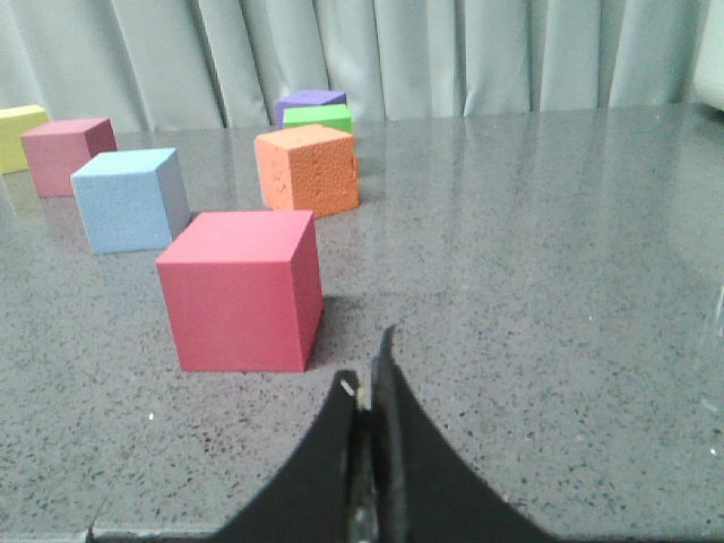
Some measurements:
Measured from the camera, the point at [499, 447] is 21.9 cm away.
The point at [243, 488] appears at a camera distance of 20.9 cm.
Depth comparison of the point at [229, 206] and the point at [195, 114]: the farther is the point at [195, 114].
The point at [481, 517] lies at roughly 6.5 cm from the camera.
